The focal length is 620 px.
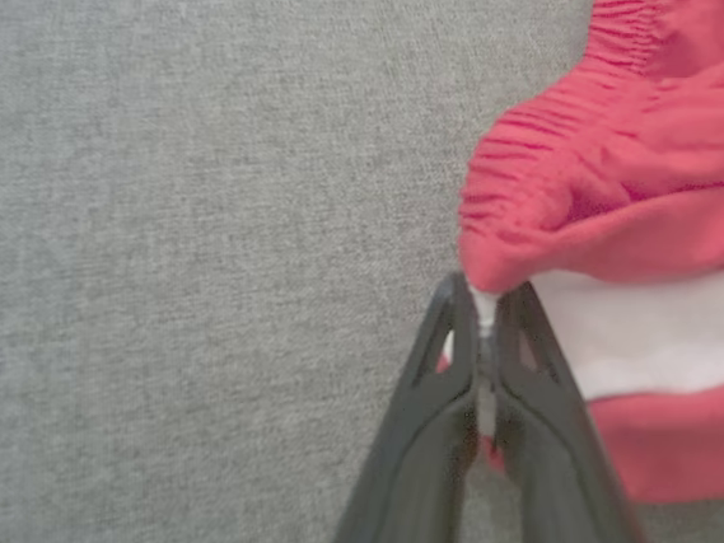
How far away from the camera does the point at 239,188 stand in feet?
0.482

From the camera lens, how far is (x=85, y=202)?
0.143 meters

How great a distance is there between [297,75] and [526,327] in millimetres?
104

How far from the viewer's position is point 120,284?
0.444ft

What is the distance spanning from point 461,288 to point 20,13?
14.2 cm

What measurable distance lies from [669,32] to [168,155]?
12.7cm

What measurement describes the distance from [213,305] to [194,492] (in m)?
0.036

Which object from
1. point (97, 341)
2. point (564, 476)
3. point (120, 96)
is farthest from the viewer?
point (120, 96)

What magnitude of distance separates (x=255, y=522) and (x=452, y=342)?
5.5cm

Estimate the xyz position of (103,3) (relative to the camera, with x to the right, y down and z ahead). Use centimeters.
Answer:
(-6.7, -7.1, 17.3)

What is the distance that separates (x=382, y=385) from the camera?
0.420 feet

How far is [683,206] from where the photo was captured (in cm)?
9.9

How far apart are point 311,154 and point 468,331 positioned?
7.9cm

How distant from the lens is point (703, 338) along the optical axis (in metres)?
0.101

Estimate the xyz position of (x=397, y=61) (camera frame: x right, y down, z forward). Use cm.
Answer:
(1.0, -5.8, 16.9)

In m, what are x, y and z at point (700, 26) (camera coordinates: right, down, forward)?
(0.087, -0.064, 0.145)

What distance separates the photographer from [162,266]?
5.41 inches

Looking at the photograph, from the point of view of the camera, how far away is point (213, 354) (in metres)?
0.130

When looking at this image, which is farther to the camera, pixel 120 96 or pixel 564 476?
pixel 120 96

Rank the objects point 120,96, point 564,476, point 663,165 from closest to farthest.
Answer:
1. point 564,476
2. point 663,165
3. point 120,96

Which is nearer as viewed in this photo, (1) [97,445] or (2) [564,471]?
(2) [564,471]

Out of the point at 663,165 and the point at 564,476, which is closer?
the point at 564,476

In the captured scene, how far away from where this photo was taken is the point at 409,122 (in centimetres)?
15.9
